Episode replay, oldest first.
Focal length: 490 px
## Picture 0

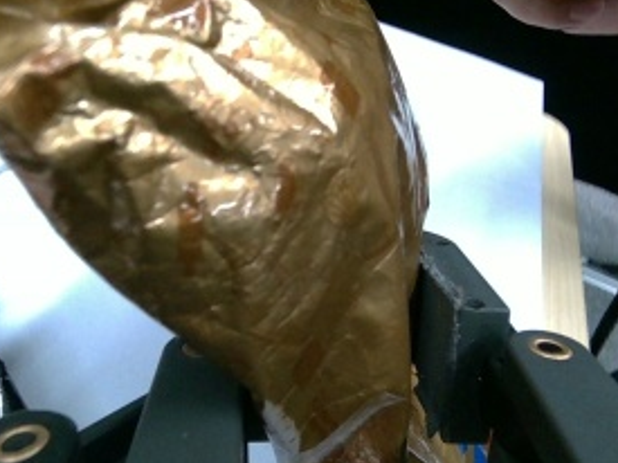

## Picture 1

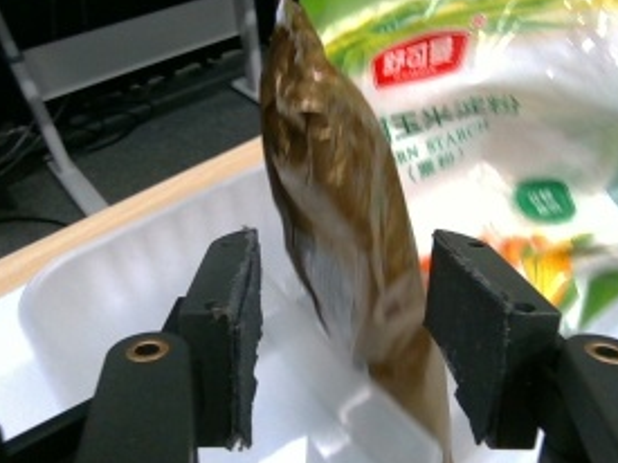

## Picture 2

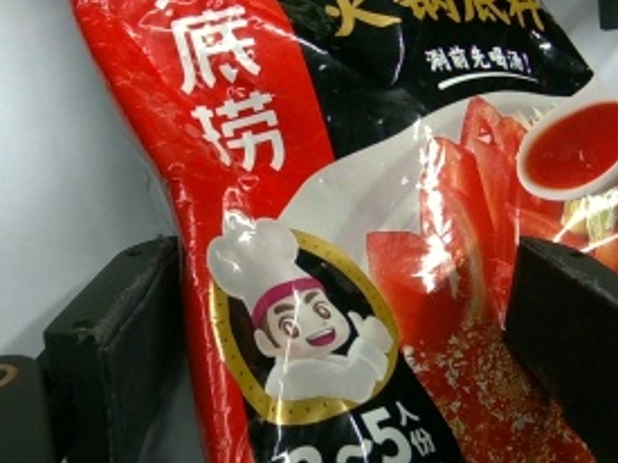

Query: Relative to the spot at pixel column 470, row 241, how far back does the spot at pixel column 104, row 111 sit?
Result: I'd say 2.6 cm.
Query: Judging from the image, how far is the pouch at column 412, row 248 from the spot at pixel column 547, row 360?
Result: Estimated: 3.0 cm.
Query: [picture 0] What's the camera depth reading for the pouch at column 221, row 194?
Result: Estimated at 5.3 cm.
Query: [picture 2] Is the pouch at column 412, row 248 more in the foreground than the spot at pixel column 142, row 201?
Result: yes
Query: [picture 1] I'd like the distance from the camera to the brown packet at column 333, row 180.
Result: Looks like 9.7 cm.
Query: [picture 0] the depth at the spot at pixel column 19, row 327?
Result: Estimated at 16.8 cm.
